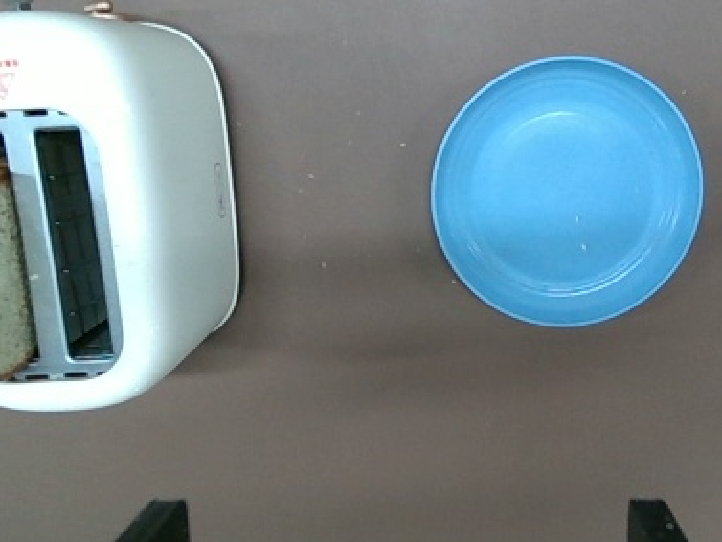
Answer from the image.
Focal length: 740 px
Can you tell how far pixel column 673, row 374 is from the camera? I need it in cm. 57.2 centimetres.
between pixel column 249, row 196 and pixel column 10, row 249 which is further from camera Pixel column 249, row 196.
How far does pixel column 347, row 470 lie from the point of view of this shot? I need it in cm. 62.1 centimetres.
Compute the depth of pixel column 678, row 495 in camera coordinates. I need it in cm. 59.6 centimetres.
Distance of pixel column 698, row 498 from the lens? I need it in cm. 59.6 centimetres.
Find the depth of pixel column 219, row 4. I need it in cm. 54.0 centimetres.
